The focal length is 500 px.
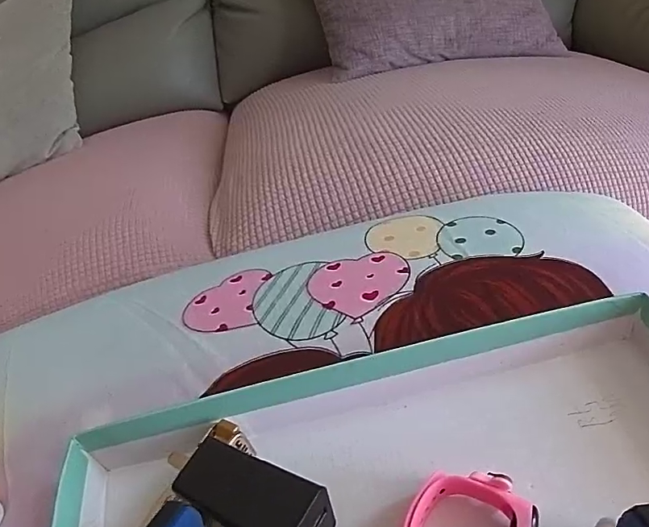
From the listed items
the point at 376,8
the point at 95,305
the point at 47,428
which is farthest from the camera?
the point at 376,8

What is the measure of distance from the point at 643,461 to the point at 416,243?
0.655 feet

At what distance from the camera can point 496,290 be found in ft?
0.885

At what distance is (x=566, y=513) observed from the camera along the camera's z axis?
0.514 feet

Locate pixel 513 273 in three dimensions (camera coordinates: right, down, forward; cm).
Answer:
(11.0, 0.4, 27.9)

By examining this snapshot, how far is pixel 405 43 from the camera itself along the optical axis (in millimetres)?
698

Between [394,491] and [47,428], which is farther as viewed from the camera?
[47,428]

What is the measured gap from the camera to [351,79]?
0.697 meters

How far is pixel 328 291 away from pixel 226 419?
0.110 m

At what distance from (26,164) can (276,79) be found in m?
0.448

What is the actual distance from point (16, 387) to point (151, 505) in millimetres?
164

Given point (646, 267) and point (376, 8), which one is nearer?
point (646, 267)

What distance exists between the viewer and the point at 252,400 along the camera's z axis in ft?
0.689

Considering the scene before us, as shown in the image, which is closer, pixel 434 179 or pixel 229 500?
pixel 229 500

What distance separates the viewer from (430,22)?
0.696 metres

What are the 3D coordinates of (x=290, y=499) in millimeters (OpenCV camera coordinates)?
(-13, 75, 147)

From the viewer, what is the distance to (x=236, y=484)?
15.5 cm

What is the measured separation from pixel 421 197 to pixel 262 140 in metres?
0.232

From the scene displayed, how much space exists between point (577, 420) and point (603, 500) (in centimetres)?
4.1

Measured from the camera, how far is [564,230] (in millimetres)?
311

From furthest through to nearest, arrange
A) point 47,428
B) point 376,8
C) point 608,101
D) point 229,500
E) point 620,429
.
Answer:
point 376,8
point 608,101
point 47,428
point 620,429
point 229,500

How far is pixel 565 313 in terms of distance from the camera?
20.5 centimetres

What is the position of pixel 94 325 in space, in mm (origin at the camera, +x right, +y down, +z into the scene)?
(-164, 37, 325)
